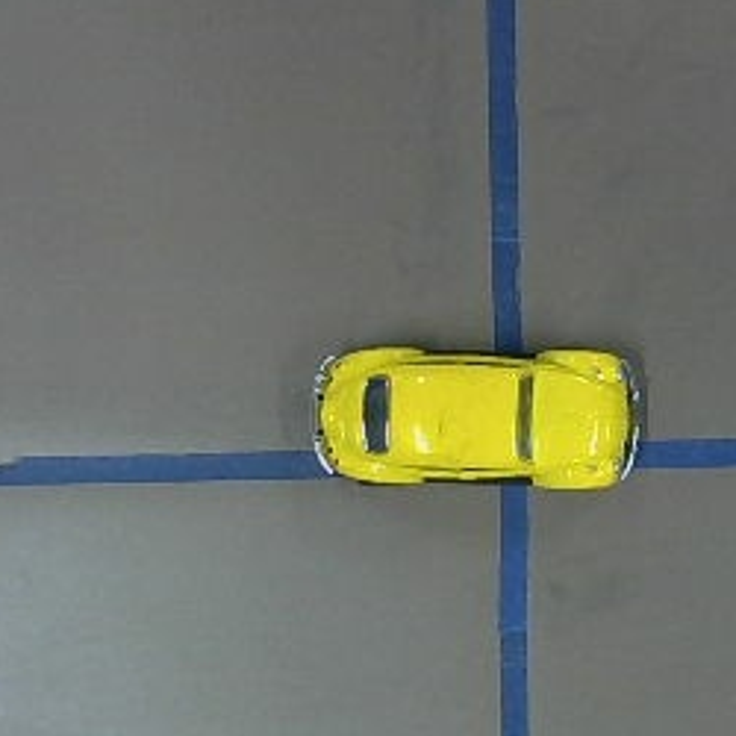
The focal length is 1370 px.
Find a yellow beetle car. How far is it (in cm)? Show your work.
Pixel: (401, 413)
Endpoints: (315, 415), (636, 420)
Size in the image = √((636 - 315)² + (420 - 415)²) = 321 px
True size ≈ 11.1 cm
Depth = focal length × true size / size in the image = 1370 × 11.1 / 321 = 47.4 cm
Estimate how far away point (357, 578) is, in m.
0.497
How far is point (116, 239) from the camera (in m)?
0.481
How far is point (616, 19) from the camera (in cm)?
47.5
